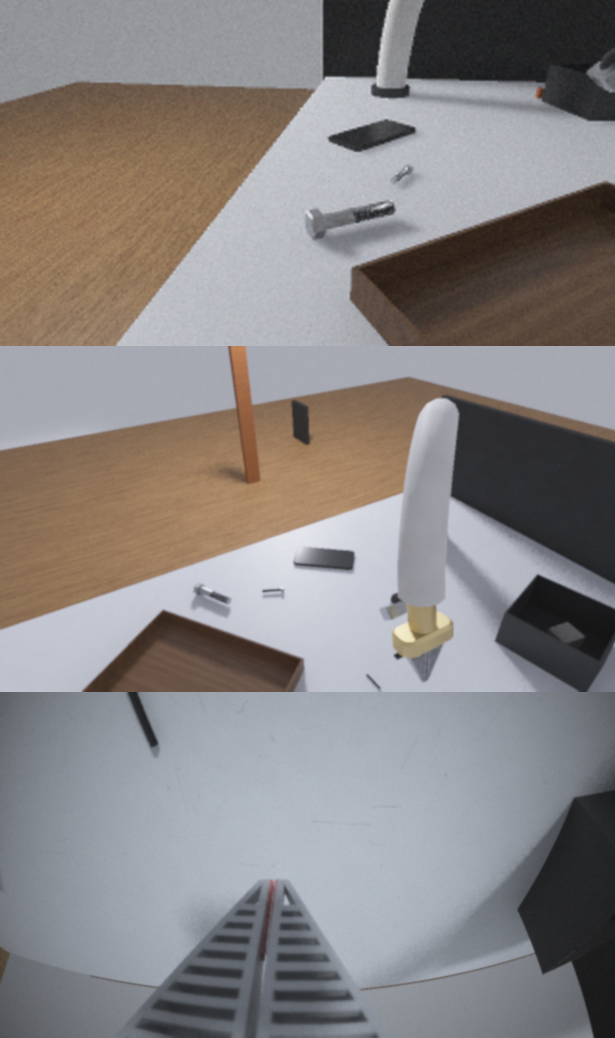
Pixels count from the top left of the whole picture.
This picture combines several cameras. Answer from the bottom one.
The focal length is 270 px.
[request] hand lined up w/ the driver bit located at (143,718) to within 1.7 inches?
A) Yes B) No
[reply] B)
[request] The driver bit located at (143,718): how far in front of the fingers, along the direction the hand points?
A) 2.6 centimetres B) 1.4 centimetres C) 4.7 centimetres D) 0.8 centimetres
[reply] A)
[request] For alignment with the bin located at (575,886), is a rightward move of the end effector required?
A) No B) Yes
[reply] B)
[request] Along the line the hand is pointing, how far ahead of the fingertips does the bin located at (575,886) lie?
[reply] 1.6 centimetres.
